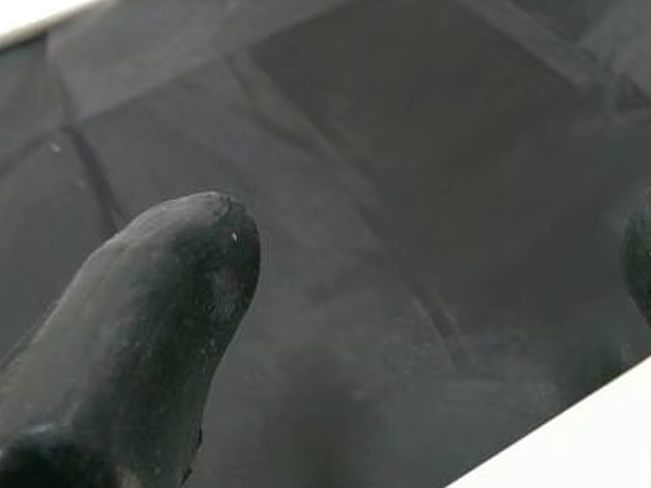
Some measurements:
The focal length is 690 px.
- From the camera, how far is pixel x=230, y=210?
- 96 mm
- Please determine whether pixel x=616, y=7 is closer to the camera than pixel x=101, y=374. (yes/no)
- No
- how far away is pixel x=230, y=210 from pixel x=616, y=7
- 271 mm
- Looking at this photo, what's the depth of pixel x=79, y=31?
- 447 mm
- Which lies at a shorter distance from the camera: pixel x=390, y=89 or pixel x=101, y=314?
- Pixel x=101, y=314
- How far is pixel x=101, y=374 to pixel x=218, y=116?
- 261 mm
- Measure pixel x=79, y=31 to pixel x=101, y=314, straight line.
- 429 mm
